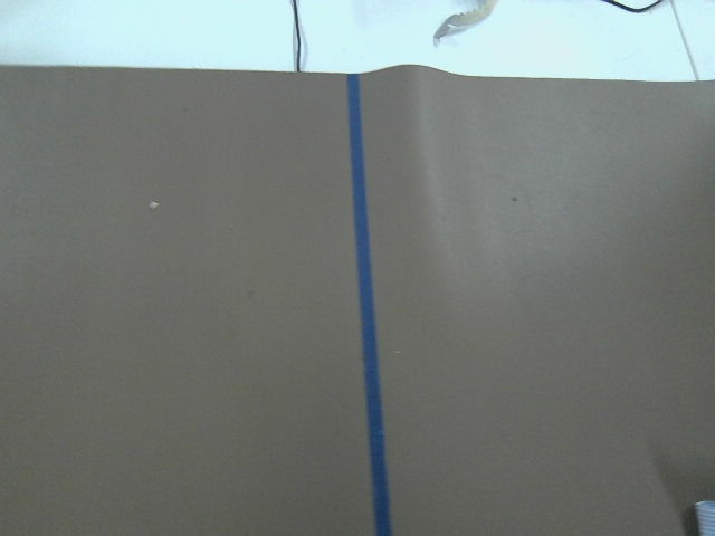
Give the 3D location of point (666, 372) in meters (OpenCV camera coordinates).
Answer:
(0.216, 0.071, 0.363)

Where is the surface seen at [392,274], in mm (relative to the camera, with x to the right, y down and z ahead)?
(25, 2, 376)

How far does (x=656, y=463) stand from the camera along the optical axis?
0.34 metres

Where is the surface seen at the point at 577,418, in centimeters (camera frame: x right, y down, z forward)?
(14.7, 9.9, 34.9)

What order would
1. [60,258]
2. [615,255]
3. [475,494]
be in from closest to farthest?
[475,494] → [60,258] → [615,255]

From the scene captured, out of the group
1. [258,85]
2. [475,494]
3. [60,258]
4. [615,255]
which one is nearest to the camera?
[475,494]

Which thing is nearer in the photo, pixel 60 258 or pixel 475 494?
pixel 475 494

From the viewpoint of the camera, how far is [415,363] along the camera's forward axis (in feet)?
1.16

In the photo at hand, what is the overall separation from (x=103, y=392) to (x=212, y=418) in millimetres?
73

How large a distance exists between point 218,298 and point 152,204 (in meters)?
0.09

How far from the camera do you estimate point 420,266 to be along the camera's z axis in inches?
14.94

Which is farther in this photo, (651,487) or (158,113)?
(158,113)

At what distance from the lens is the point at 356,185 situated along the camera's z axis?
399 mm

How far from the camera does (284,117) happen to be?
41.6 centimetres

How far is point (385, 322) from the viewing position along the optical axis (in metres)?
0.36

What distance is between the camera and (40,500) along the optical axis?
310mm

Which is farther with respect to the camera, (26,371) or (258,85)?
(258,85)

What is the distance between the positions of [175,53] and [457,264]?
390 millimetres

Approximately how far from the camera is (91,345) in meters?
0.34

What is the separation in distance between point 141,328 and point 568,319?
0.975ft

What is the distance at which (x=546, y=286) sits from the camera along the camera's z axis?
1.249 feet

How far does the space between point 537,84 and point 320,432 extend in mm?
338

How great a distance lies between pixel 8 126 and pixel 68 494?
27.6 centimetres
